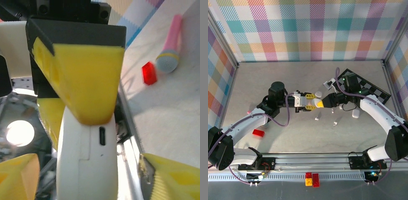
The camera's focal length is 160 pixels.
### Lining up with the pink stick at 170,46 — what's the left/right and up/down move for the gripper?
206 mm to the right and 16 mm up

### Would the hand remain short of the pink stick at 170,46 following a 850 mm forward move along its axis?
no

